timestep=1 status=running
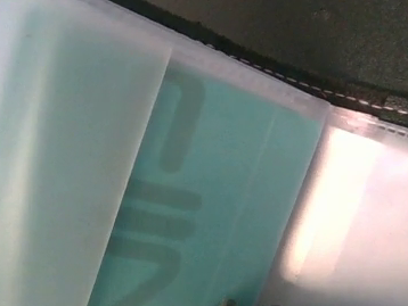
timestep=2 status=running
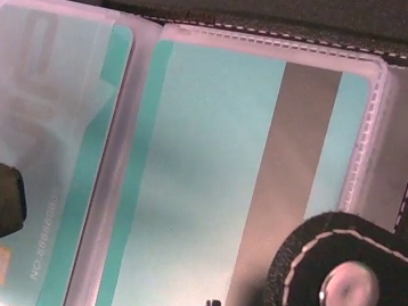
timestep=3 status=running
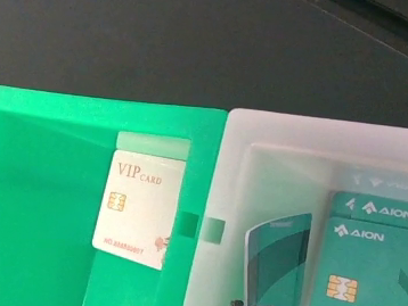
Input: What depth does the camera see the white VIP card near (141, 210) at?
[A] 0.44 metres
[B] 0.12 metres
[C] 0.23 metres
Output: [C]
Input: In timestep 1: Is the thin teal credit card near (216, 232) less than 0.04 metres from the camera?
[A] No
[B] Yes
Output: [A]
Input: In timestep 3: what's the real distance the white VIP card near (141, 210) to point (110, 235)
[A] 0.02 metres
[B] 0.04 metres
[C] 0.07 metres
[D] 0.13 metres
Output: [A]
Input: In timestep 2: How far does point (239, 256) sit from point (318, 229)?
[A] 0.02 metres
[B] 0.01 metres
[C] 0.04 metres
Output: [C]
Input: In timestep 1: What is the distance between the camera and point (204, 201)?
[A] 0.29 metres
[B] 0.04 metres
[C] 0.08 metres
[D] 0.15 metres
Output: [C]
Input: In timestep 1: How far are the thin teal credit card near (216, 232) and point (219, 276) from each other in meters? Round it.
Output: 0.01 metres.
